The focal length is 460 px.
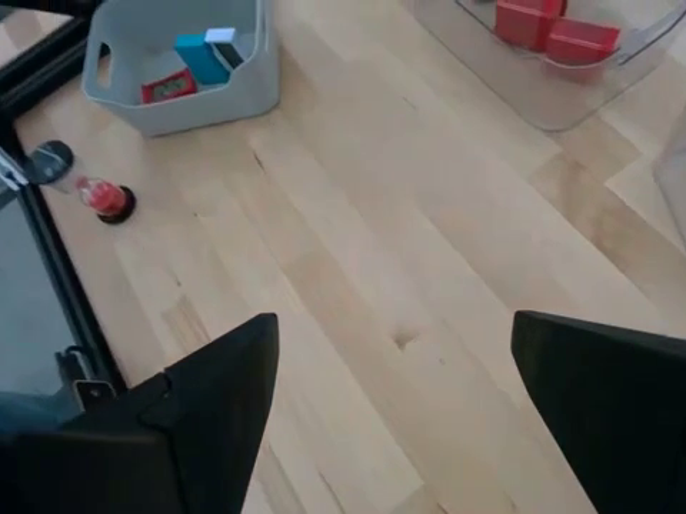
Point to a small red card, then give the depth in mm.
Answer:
(166, 87), 557 mm

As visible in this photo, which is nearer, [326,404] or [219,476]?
[219,476]

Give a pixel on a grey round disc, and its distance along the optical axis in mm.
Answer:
(50, 154), 432 mm

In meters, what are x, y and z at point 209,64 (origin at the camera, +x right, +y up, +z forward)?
(-0.149, 0.215, 0.521)

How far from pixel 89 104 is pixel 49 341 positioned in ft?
1.00

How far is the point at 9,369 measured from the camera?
491 mm

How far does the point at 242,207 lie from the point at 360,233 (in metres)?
0.13

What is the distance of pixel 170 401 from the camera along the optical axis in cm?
6.5

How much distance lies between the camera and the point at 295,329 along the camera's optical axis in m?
0.43

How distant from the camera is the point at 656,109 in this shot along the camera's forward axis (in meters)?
0.42

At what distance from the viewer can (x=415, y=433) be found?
0.38 metres

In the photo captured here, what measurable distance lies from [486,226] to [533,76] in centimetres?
17.0

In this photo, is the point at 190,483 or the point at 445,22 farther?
the point at 445,22

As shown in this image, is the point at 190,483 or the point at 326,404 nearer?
the point at 190,483

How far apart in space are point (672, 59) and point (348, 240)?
0.36m

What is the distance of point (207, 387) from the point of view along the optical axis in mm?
70

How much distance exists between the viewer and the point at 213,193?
1.665ft

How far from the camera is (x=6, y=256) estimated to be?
54.5 centimetres

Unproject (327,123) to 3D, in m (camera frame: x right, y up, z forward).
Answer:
(-0.016, 0.144, 0.501)
